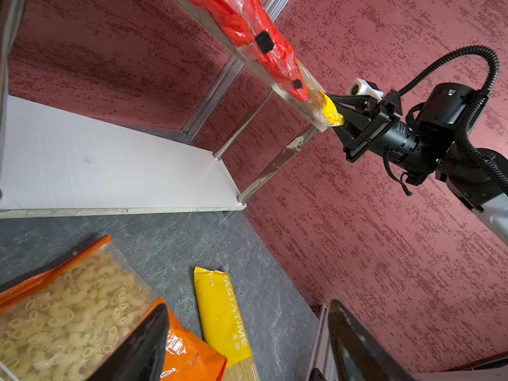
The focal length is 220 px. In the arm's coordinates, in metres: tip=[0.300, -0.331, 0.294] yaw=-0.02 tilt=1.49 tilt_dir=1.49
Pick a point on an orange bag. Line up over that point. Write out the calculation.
Orange bag: pixel (192, 363)
Spot straight below the gripper: below the picture
Error right in the picture ≈ 0.103 m
Error up in the picture ≈ 0.078 m
Picture right, in the arm's axes = (cos(yaw), sin(yaw)) = (cos(-0.02), sin(-0.02)) = (1.000, -0.020)
Picture up, in the arm's axes = (-sin(yaw), cos(yaw)) = (0.020, 1.000)
Move = error right * picture right + error up * picture up = 0.103 * (1.000, -0.020) + 0.078 * (0.020, 1.000) = (0.105, 0.076) m
New position = tip + move = (0.300, -0.331) + (0.105, 0.076) = (0.405, -0.255) m
Length of the move = sqrt(0.105^2 + 0.076^2) = 0.130 m
Already lined up (within 0.02 m)? 0.130 >= 0.02, so no
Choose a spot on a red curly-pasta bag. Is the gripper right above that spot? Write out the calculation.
Red curly-pasta bag: pixel (241, 18)
Spot straight below the gripper: below the picture
Error right in the picture ≈ -0.072 m
Error up in the picture ≈ 0.130 m
Picture right, in the arm's axes = (cos(yaw), sin(yaw)) = (cos(-0.02), sin(-0.02)) = (1.000, -0.020)
Picture up, in the arm's axes = (-sin(yaw), cos(yaw)) = (0.020, 1.000)
Move = error right * picture right + error up * picture up = -0.072 * (1.000, -0.020) + 0.130 * (0.020, 1.000) = (-0.069, 0.131) m
New position = tip + move = (0.300, -0.331) + (-0.069, 0.131) = (0.231, -0.200) m
Length of the move = sqrt((-0.069)^2 + 0.131^2) = 0.148 m
Lined up (within 0.02 m)? 0.148 >= 0.02, so no
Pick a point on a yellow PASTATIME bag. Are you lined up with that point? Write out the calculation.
Yellow PASTATIME bag: pixel (224, 330)
Spot straight below the gripper: below the picture
Error right in the picture ≈ 0.161 m
Error up in the picture ≈ 0.142 m
Picture right, in the arm's axes = (cos(yaw), sin(yaw)) = (cos(-0.02), sin(-0.02)) = (1.000, -0.020)
Picture up, in the arm's axes = (-sin(yaw), cos(yaw)) = (0.020, 1.000)
Move = error right * picture right + error up * picture up = 0.161 * (1.000, -0.020) + 0.142 * (0.020, 1.000) = (0.164, 0.139) m
New position = tip + move = (0.300, -0.331) + (0.164, 0.139) = (0.464, -0.192) m
Length of the move = sqrt(0.164^2 + 0.139^2) = 0.215 m
Lined up (within 0.02 m)? 0.215 >= 0.02, so no
